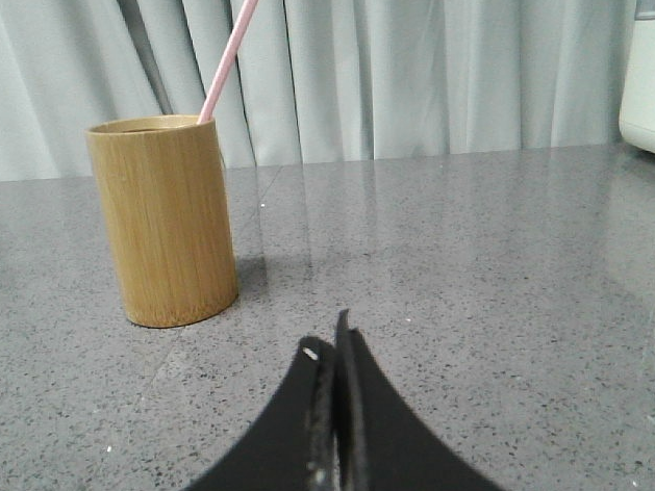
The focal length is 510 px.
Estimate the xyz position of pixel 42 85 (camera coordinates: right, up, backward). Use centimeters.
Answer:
(-41.7, 23.3, -74.6)

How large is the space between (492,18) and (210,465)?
0.646 metres

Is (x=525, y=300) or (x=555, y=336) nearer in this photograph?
(x=555, y=336)

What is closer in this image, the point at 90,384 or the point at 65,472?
the point at 65,472

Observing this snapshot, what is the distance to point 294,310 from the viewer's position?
0.355m

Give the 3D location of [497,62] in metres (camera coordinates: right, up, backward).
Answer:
(0.229, 0.247, -0.694)

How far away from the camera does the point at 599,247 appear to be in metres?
0.413

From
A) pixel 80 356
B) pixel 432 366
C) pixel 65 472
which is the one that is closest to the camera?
pixel 65 472

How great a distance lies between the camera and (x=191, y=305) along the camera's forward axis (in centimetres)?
34.3

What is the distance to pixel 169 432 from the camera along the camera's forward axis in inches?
9.91

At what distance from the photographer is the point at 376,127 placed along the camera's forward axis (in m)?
0.750

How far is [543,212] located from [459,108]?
28.9cm

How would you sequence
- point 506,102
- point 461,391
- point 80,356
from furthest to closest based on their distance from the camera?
1. point 506,102
2. point 80,356
3. point 461,391

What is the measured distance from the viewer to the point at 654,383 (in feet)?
0.845

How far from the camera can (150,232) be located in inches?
12.56

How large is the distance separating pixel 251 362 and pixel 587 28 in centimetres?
63.8

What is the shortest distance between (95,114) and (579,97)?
695mm

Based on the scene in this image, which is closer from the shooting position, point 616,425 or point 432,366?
point 616,425

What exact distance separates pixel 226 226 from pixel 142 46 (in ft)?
1.593

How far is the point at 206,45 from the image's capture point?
718 mm

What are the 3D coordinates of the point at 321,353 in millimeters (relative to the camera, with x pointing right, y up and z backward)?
(-1, -22, -103)

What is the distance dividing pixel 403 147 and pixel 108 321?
52.3 centimetres

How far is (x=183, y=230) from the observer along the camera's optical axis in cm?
32.5
